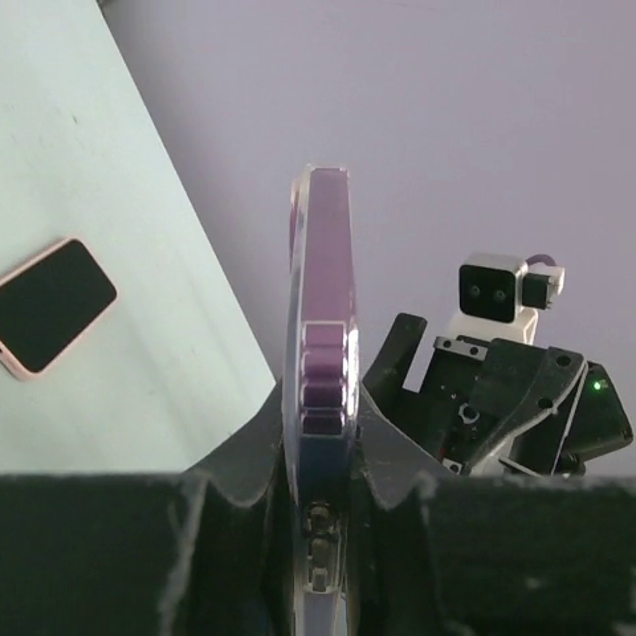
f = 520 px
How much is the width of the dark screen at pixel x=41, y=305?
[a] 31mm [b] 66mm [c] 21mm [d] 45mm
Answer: b
